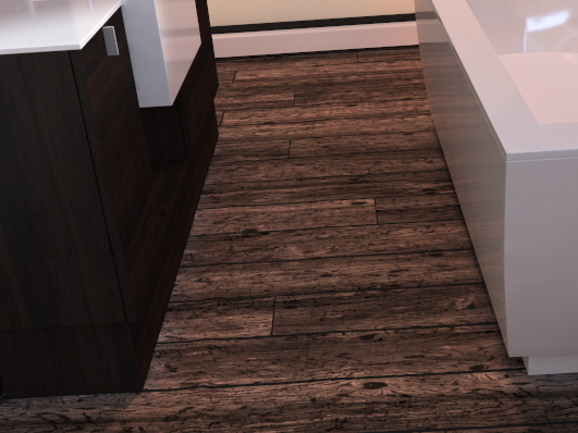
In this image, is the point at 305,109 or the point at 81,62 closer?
the point at 81,62

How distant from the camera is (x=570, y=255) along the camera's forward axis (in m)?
1.87

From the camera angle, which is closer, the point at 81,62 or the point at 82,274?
the point at 81,62

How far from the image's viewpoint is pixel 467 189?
2464 mm

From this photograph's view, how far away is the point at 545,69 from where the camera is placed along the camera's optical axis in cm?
340

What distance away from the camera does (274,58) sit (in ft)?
16.2

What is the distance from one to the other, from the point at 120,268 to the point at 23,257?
21 cm

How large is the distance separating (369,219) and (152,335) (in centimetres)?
90

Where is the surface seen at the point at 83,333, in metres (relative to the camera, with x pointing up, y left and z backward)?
(-0.27, 0.47, -2.24)

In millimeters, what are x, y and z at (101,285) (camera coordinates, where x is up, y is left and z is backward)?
(-151, 411, -2151)

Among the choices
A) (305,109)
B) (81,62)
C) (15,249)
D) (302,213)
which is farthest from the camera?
(305,109)

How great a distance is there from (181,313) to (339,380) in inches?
21.6

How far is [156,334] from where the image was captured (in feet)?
8.20

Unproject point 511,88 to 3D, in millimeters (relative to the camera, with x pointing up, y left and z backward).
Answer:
(274, -477, -2042)

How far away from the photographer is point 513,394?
2168 millimetres

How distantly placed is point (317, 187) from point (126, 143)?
121cm

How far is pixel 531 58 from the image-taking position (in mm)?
3540

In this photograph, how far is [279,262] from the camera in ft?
9.34

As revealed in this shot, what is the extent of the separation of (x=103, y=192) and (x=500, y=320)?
3.04ft

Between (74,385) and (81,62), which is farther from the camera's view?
(74,385)

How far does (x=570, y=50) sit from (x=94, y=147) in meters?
2.20

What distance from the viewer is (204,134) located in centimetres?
353

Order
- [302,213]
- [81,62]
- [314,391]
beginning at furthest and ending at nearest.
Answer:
[302,213] > [314,391] > [81,62]
